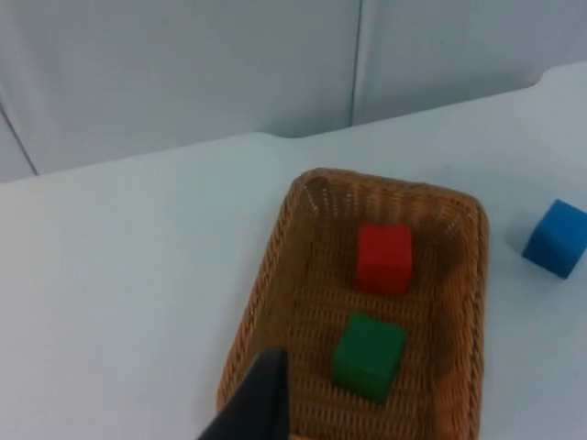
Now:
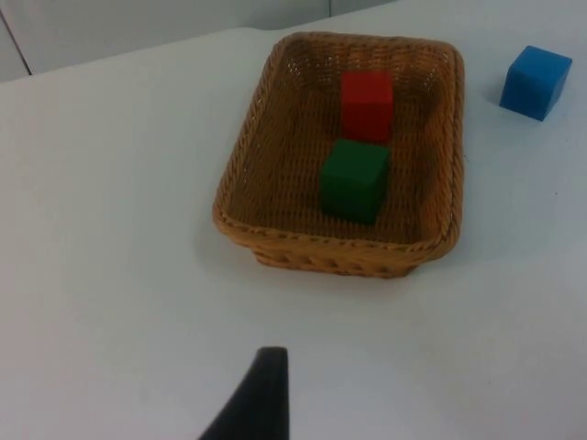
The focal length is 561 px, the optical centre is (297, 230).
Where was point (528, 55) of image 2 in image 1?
[557, 214]
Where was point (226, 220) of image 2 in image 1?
hidden
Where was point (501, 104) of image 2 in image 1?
[524, 254]
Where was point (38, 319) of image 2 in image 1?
out of view
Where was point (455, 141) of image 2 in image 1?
[475, 328]
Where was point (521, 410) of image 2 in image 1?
out of view
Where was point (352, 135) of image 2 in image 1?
[367, 287]
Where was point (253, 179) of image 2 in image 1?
[262, 346]
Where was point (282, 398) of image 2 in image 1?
on the gripper
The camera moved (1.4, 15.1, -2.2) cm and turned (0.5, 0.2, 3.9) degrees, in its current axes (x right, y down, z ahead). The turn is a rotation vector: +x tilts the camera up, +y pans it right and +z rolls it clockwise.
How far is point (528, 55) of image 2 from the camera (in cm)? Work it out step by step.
Match in image 1: (557, 214)
Lens distortion: small
Corrected for the turn = (557, 214) rotated by (-0.5, -0.2, -3.9) degrees = (553, 201)
Parallax in y = 201 - 55 = 146 px
Pixels from centre = 201 - 230 = -29 px
Depth = (focal length * move down - pixels from centre * move ahead) / parallax = (561 * 15.1 - (-29) * (-2.2)) / 146 = (8471.1 - 63.8) / 146 = 8407.3 / 146 = 57.6 cm
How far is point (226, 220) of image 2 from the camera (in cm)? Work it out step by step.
Match in image 1: hidden, so can't triangulate
Depth ≈ 43.6 cm
